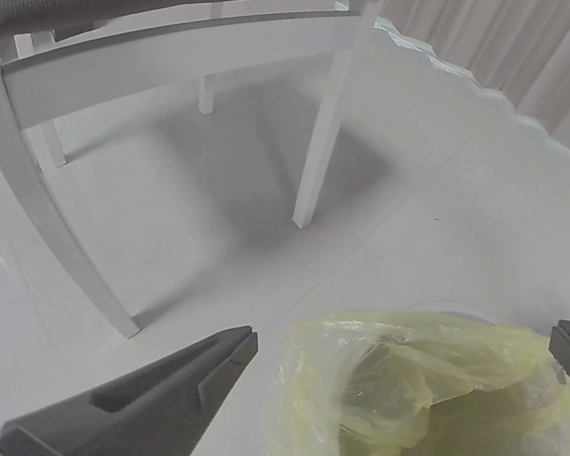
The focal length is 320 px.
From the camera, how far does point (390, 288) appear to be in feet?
1.83

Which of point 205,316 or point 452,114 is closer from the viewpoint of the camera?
point 205,316

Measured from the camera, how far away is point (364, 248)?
1.974 feet

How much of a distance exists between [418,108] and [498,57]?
0.50 m

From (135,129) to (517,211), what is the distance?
96.1 centimetres

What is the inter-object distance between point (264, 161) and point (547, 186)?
2.859 feet

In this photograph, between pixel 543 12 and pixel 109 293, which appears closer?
pixel 109 293

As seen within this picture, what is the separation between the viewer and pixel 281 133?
0.76 metres

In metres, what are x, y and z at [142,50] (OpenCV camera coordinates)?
(-0.101, -0.110, 0.198)

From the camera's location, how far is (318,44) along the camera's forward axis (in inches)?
11.42

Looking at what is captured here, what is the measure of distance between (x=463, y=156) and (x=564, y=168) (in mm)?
507

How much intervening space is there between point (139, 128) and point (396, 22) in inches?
47.65

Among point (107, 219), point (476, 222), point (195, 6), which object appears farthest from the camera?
point (476, 222)

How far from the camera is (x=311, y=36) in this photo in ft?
0.90

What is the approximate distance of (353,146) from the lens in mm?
764

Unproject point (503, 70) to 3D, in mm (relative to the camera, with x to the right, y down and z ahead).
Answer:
(855, -631, 1000)

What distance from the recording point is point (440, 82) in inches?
41.93

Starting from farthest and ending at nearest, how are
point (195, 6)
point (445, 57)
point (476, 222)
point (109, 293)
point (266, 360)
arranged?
point (445, 57)
point (476, 222)
point (266, 360)
point (109, 293)
point (195, 6)

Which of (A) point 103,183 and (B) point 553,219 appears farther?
(B) point 553,219

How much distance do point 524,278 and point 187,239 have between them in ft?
2.27

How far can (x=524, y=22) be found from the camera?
813mm

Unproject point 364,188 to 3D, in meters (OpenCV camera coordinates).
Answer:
(0.170, -0.083, 0.688)

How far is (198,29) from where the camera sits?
0.21 meters
